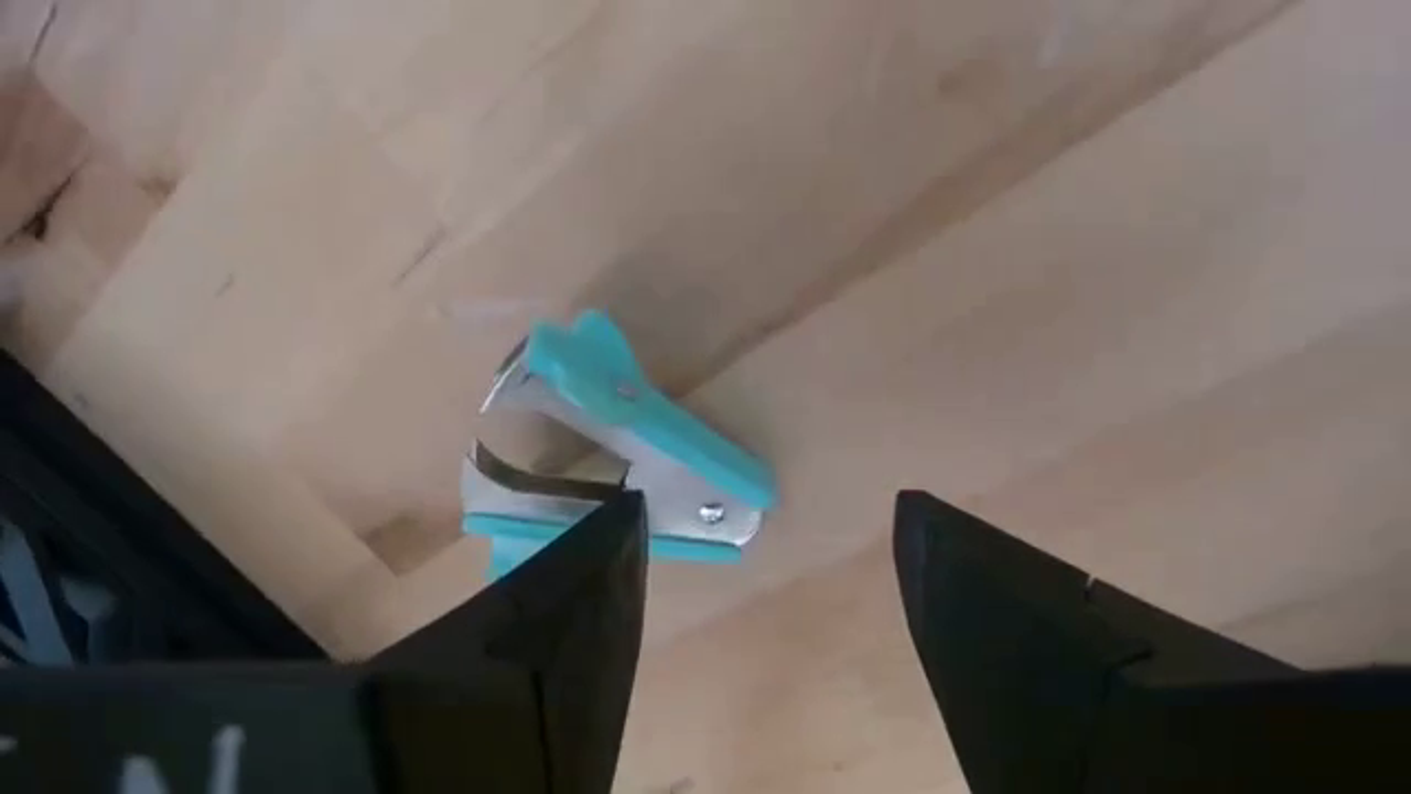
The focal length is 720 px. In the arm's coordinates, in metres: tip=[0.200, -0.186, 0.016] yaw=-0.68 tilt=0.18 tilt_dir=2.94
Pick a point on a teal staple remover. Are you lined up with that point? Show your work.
Teal staple remover: at (625, 451)
Where the gripper would land: (791, 430)
Error right in the picture ≈ -0.028 m
Error up in the picture ≈ 0.002 m
Picture right, in the arm's axes = (cos(yaw), sin(yaw)) = (cos(-0.68), sin(-0.68)) = (0.778, -0.629)
Picture up, in the arm's axes = (-sin(yaw), cos(yaw)) = (0.629, 0.778)
Move = error right × picture right + error up × picture up = -0.028 × (0.778, -0.629) + 0.002 × (0.629, 0.778) = (-0.021, 0.019) m
New position = tip + move = (0.200, -0.186) + (-0.021, 0.019) = (0.179, -0.167) m
Distance to move = √((-0.021)² + 0.019²) = 0.028 m
Lined up (within 0.02 m)? 0.028 ≥ 0.02, so no
